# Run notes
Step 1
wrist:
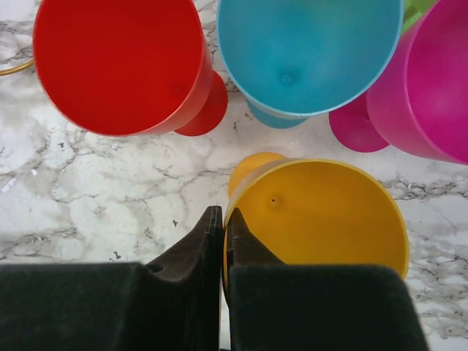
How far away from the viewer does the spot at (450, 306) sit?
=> Around 11.7 in.
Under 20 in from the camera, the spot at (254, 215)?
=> Yes.
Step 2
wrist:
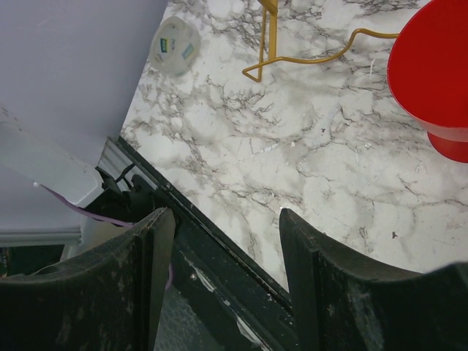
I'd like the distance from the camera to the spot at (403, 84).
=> Around 7.0 in.
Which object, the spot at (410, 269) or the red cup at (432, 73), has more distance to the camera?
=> The spot at (410, 269).
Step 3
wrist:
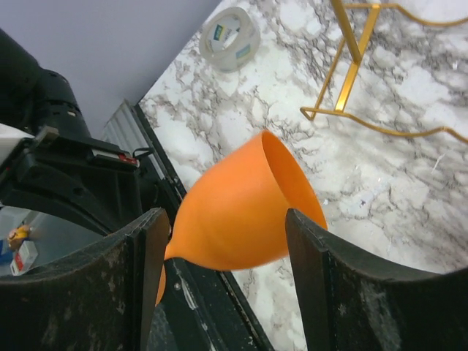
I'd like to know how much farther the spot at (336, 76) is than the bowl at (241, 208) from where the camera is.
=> Around 10.2 in.
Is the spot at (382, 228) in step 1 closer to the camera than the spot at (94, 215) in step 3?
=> Yes.
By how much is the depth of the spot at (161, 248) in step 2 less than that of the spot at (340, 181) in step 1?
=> 1.0 in.
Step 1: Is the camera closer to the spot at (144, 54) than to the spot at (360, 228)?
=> No.
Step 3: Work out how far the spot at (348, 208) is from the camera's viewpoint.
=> Around 14.4 in.
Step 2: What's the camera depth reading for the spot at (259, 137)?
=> Around 17.5 in.
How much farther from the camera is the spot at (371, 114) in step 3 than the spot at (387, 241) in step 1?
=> 9.8 in.
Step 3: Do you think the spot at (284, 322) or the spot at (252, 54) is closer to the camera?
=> The spot at (284, 322).
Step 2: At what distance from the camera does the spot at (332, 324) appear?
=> Around 2.6 in.
